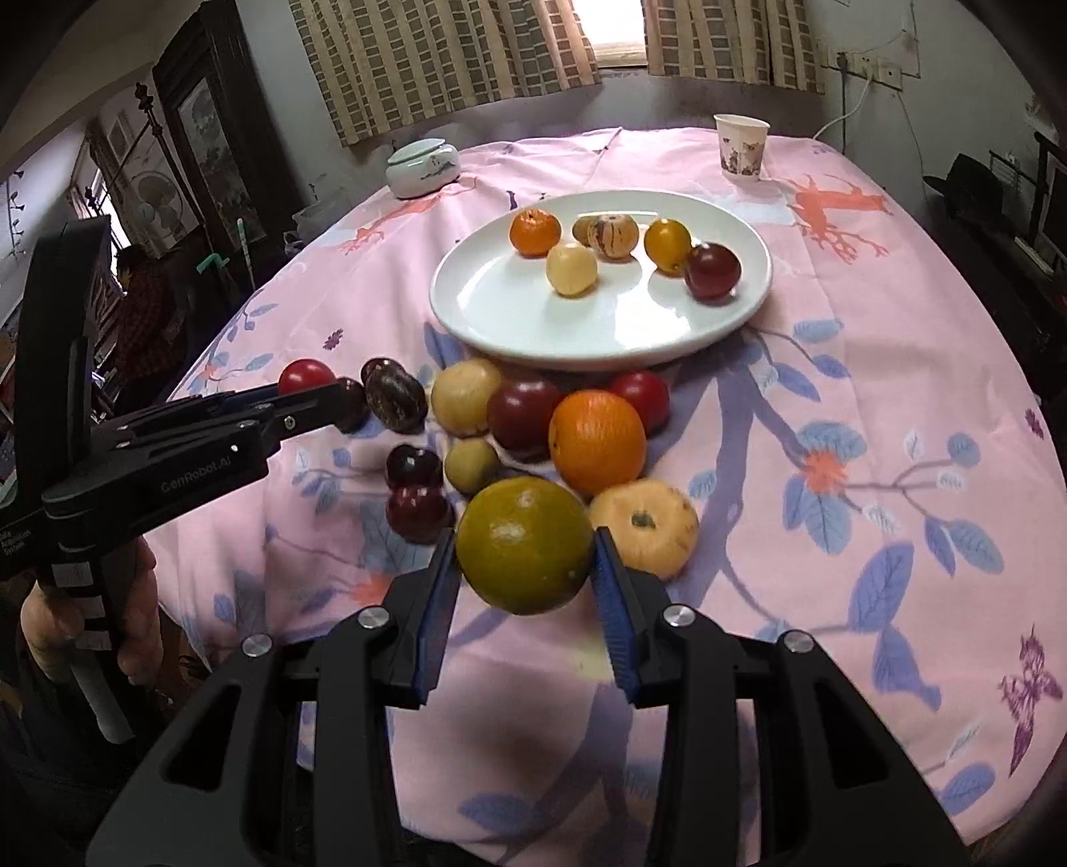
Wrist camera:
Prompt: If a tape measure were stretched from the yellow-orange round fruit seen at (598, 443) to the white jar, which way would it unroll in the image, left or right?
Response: left

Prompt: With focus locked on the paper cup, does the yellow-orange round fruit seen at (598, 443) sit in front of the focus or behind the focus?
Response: in front of the focus

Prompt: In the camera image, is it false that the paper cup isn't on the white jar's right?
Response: yes

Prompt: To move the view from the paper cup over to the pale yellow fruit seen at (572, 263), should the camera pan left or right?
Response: left

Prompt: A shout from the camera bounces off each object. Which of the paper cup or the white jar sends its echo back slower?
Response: the white jar

